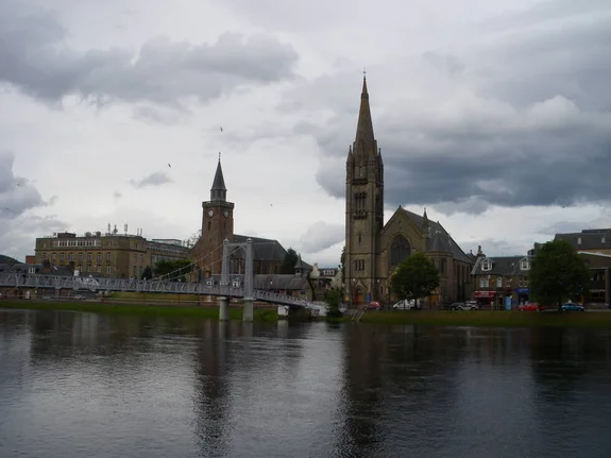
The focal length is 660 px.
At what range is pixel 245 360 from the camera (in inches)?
1808

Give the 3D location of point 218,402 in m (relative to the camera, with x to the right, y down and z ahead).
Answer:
(-4.02, 7.99, 30.48)

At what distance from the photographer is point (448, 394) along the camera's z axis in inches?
1301

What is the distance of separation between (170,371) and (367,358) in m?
14.9

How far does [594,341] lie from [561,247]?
22114mm

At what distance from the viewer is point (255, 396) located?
105ft

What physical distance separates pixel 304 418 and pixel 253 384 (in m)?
8.73

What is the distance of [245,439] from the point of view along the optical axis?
23.9m

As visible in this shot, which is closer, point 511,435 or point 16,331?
point 511,435

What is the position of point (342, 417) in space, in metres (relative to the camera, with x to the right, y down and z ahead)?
(1.55, 7.84, 27.54)

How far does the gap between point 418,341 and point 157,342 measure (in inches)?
939

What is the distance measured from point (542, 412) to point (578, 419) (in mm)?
1674

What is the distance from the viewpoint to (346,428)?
1005 inches

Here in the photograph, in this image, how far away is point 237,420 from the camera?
2685cm

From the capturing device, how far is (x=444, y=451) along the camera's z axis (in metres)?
22.7

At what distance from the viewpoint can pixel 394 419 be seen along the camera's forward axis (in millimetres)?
27142

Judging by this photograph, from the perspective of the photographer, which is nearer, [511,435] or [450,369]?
[511,435]

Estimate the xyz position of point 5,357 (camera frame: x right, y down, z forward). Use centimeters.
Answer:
(-2038, 875, 4494)

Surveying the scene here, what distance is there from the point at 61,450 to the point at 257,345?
35.7m

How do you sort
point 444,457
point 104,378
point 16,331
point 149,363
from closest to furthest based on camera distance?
point 444,457 < point 104,378 < point 149,363 < point 16,331

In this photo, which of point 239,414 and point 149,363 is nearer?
point 239,414

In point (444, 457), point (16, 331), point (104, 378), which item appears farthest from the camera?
point (16, 331)

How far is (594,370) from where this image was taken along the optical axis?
41317mm
